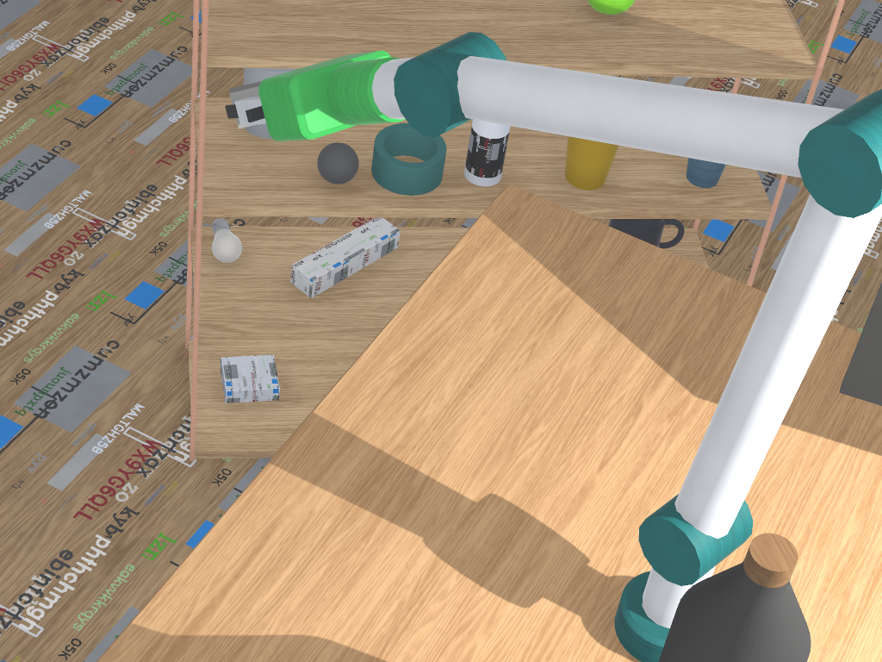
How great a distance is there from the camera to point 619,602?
1377 mm

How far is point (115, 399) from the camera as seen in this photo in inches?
107.21

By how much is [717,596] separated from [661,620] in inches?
10.79

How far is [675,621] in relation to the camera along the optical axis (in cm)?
110.7

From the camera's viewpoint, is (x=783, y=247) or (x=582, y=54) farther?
(x=783, y=247)

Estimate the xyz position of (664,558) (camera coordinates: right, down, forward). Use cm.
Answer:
(16.7, 17.0, 129.4)

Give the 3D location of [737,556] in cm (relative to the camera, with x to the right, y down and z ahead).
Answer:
(25.0, 19.0, 145.9)

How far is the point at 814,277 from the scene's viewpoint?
1.08m

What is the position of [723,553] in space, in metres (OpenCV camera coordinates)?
(0.211, 0.166, 1.288)

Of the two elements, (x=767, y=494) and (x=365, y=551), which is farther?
(x=767, y=494)

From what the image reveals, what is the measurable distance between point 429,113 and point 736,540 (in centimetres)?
39.1

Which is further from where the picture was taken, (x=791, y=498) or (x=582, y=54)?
(x=582, y=54)

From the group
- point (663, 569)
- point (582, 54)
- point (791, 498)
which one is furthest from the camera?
point (582, 54)

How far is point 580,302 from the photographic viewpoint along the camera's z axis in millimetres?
1667

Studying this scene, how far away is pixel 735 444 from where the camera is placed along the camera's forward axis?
1199mm

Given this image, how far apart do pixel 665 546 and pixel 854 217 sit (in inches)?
14.10

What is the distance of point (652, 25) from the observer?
2.31 meters

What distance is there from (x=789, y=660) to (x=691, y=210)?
1406 mm

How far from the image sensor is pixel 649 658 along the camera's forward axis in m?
1.36

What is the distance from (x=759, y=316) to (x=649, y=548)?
0.24 metres

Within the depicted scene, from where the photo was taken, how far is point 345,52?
2.18 metres

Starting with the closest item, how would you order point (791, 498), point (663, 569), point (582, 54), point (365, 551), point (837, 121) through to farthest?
1. point (837, 121)
2. point (663, 569)
3. point (365, 551)
4. point (791, 498)
5. point (582, 54)

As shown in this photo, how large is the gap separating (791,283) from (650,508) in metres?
0.44
